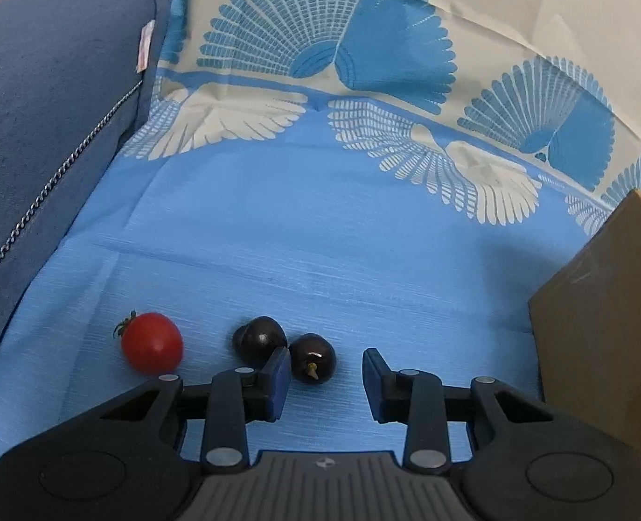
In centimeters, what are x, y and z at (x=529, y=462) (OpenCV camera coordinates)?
(3.9, 3.8, 4.9)

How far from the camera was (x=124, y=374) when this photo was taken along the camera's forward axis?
0.153m

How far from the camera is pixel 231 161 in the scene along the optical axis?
0.270m

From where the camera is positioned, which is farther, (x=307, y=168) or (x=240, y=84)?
(x=240, y=84)

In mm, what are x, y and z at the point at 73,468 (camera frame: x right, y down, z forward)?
(-47, 39, 44)

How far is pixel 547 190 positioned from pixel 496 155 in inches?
3.25

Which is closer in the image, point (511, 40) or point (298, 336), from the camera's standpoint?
point (298, 336)

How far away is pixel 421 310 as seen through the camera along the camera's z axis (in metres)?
0.219

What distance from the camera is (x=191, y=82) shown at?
1.073 feet

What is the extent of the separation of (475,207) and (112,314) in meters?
0.306

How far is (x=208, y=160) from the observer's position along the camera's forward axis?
265 mm

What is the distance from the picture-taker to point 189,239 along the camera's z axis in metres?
0.213

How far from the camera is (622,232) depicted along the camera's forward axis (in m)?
0.160

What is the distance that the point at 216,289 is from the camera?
0.644 feet

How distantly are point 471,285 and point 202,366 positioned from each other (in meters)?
0.194

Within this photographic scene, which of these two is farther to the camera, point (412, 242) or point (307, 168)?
point (307, 168)

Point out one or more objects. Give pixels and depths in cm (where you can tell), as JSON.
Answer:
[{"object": "tall cardboard box", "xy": [618, 343], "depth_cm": 14.7}, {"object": "dark cherry", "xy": [312, 358], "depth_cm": 16.6}, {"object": "red cherry tomato", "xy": [152, 343], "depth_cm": 14.6}, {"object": "dark blue cushion", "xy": [35, 147]}]

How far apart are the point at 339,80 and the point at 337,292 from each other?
250 millimetres
